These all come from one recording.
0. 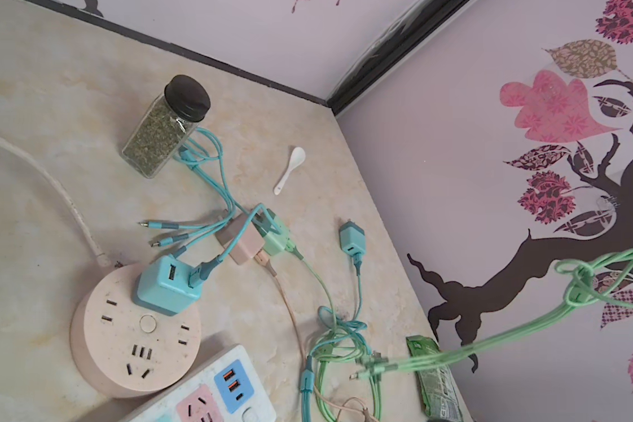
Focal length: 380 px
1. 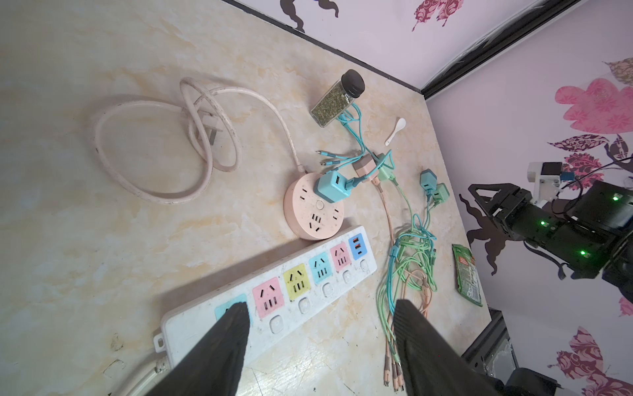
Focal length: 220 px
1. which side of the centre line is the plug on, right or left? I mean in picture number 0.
left
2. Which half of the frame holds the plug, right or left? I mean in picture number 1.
right
